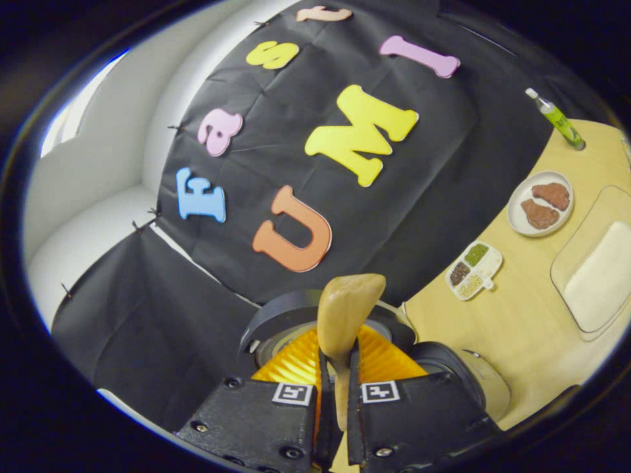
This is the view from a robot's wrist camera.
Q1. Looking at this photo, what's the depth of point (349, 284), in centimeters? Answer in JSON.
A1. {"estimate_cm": 9.5}

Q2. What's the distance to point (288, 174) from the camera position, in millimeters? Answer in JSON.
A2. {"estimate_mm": 723}

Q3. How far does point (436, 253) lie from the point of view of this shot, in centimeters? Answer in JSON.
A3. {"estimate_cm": 64.0}

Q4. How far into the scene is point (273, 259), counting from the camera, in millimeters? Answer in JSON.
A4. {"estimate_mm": 815}

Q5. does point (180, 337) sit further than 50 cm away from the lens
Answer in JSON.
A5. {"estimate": true}

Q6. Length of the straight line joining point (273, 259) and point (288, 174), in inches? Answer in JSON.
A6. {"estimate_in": 14.7}

